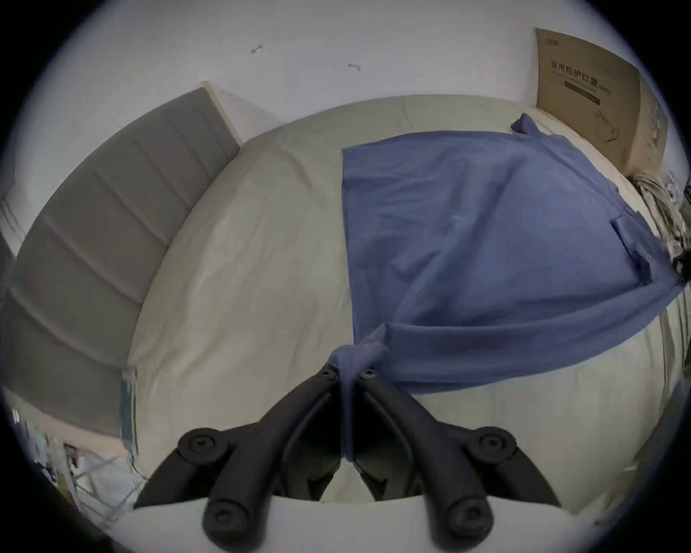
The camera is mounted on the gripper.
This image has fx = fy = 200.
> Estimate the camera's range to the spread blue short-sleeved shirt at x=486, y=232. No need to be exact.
About 19 cm.
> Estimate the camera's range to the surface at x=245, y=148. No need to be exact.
About 66 cm.
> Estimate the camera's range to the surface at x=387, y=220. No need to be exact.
About 23 cm.
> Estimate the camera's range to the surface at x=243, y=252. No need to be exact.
About 27 cm.
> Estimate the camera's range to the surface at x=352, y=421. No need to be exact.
About 8 cm.
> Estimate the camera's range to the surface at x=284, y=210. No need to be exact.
About 30 cm.
